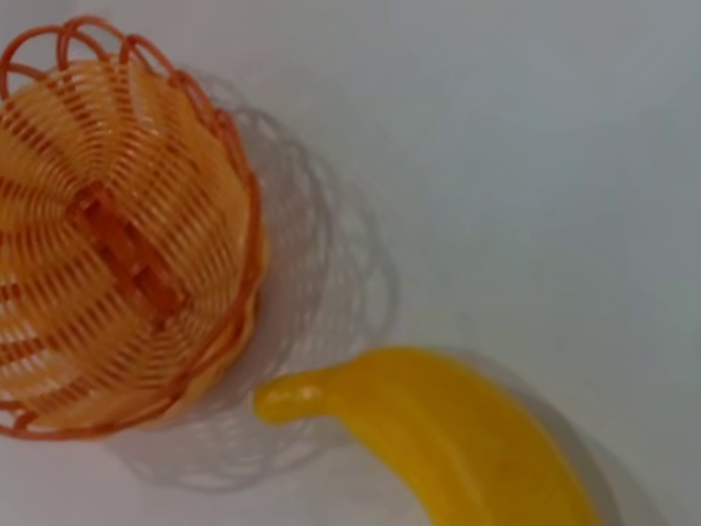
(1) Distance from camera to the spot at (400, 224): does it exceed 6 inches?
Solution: yes
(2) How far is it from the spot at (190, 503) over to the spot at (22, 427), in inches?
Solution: 2.2
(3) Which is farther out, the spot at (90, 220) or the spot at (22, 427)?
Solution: spot at (90, 220)
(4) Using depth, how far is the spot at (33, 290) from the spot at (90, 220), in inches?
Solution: 1.4
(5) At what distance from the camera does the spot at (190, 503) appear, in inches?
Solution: 10.3
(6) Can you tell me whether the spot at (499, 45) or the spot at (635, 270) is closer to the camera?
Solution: spot at (635, 270)
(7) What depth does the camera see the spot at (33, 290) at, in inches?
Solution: 12.2
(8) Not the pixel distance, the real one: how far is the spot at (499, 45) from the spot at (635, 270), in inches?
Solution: 4.0
